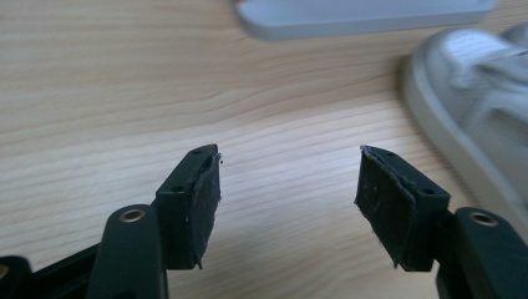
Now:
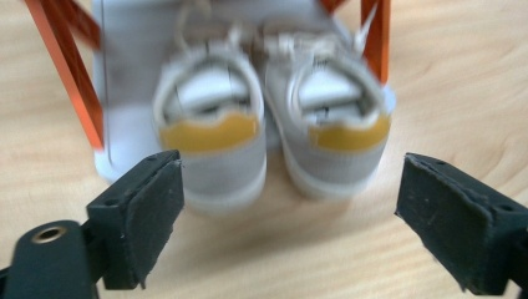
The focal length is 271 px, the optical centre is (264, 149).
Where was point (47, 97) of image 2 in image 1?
out of view
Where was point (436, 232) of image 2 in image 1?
on the gripper
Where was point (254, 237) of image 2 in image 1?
[389, 85]
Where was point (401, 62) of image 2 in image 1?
out of view
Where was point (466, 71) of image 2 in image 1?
out of view
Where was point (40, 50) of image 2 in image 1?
out of view
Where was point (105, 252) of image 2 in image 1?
on the gripper
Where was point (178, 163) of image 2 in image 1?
on the gripper
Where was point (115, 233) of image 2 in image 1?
on the gripper
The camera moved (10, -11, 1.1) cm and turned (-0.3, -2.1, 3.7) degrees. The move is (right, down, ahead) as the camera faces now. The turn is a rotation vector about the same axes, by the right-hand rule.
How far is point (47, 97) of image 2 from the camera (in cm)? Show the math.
Match in image 1: out of view, so can't triangulate
Depth by eye ≈ 22.7 cm
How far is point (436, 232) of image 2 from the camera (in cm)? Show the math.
Match in image 1: it moves with the camera, so can't triangulate
Depth by eye ≈ 7.8 cm
